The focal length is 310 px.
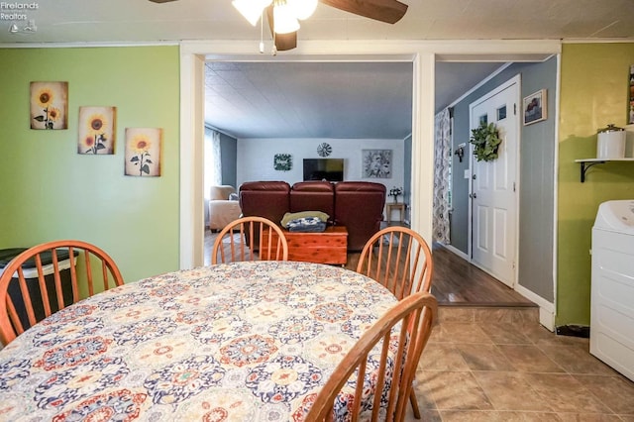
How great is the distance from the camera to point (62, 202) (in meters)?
2.41

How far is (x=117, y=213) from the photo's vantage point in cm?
240

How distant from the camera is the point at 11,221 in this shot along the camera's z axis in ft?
7.93

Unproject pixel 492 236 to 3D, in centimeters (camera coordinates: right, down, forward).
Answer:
(185, 27, 329)

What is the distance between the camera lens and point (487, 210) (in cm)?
339

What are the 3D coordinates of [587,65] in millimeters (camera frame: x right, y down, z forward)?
(1952, -1046, 2248)

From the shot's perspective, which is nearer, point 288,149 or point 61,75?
point 61,75

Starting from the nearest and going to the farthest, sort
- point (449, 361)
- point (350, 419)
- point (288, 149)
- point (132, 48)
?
point (350, 419) → point (449, 361) → point (132, 48) → point (288, 149)

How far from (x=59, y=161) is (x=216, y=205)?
11.5 feet

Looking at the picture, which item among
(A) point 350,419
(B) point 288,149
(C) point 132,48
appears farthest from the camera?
(B) point 288,149

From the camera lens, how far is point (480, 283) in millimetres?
3008

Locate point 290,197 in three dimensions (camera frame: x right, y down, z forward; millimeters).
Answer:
(-332, -169, 3943)

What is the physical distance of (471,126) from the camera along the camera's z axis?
3.79 metres

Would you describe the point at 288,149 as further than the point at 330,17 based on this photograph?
Yes

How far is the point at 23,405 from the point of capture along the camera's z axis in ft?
1.77

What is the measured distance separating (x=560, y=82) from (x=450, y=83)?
1433 millimetres

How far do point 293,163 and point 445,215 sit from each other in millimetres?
4644

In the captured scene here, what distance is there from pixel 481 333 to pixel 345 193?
2160 mm

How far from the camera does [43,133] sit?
2.38m

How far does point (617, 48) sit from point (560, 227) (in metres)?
1.34

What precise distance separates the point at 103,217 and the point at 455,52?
2923 mm

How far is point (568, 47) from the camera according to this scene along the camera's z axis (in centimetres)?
225

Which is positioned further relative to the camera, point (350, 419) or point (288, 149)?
point (288, 149)
